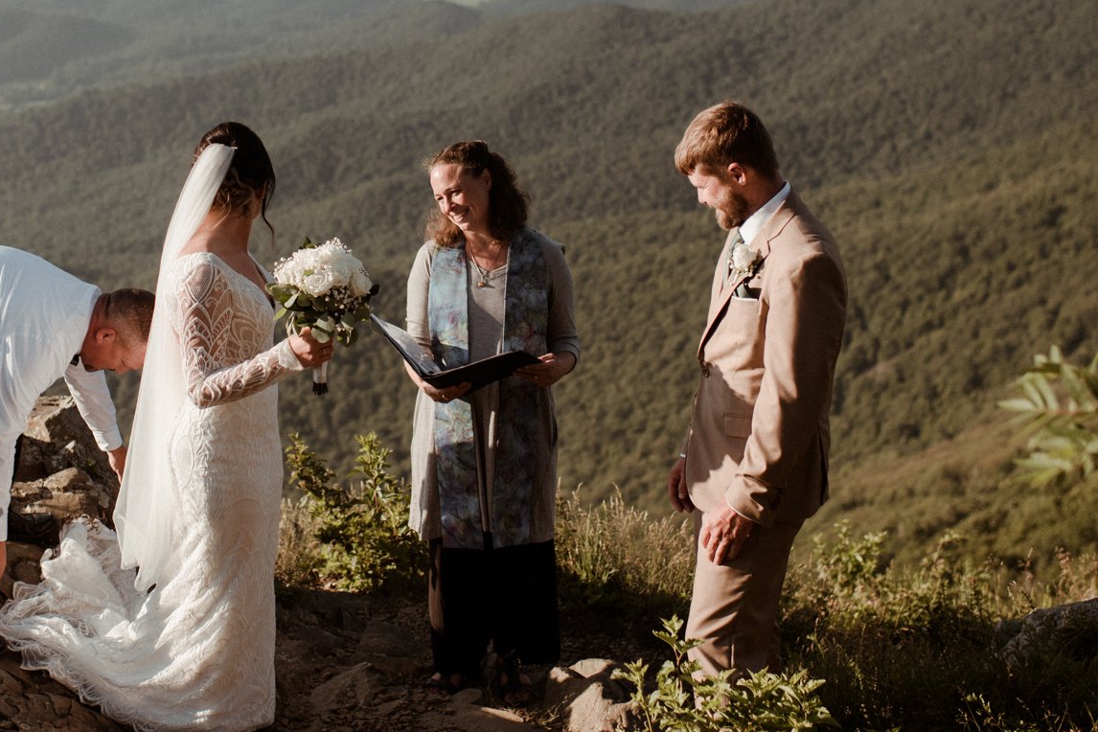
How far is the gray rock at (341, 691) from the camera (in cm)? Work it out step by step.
Opposite edges: (313, 710), (381, 674)
True size ≈ 29.7 cm
Size in the image = sqrt((381 - 313)^2 + (710 - 674)^2) = 77 px
Focal length ≈ 1270 px
Distance = focal length * true size / size in the image = 1270 * 29.7 / 77 = 489.9 cm
